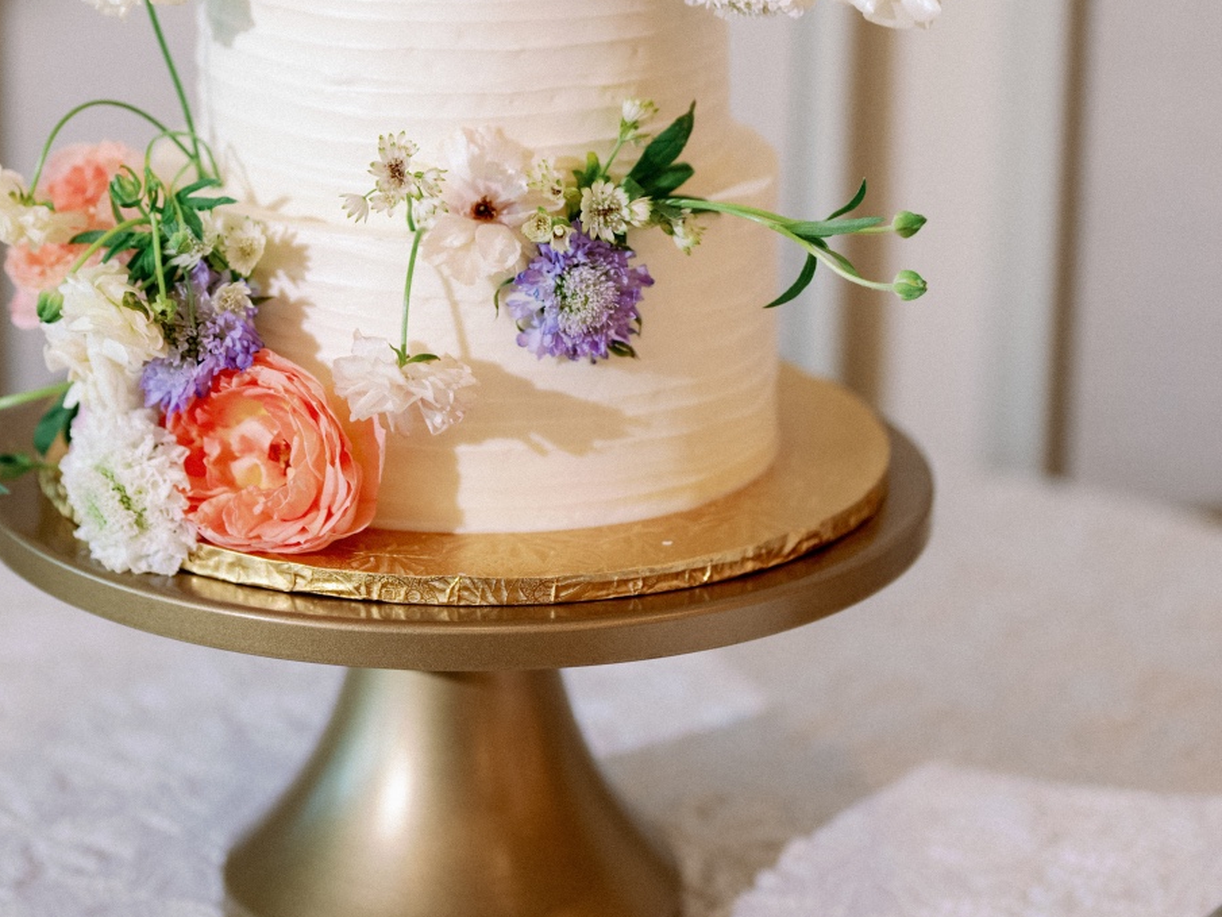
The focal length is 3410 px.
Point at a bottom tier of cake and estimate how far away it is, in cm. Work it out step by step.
Pixel: (559, 404)
Opposite edges: (274, 347), (775, 382)
Apparent size = √((775 - 274)² + (382 - 347)²) = 502 px
True size ≈ 19.0 cm
Distance from the camera = focal length · true size / apparent size = 3410 · 19.0 / 502 = 129.1 cm
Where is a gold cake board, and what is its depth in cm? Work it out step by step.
Pixel: (616, 555)
Opposite edges: (195, 574), (887, 465)
Apparent size = √((887 - 195)² + (574 - 465)²) = 701 px
True size ≈ 26.1 cm
Distance from the camera = focal length · true size / apparent size = 3410 · 26.1 / 701 = 127.0 cm
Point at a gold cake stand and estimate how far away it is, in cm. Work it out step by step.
Pixel: (484, 706)
Opposite edges: (231, 855), (931, 492)
Apparent size = √((931 - 231)² + (855 - 492)²) = 789 px
True size ≈ 30.6 cm
Distance from the camera = focal length · true size / apparent size = 3410 · 30.6 / 789 = 132.3 cm
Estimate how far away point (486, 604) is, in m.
1.23
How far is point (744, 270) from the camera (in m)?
1.32
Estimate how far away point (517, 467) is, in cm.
128.2
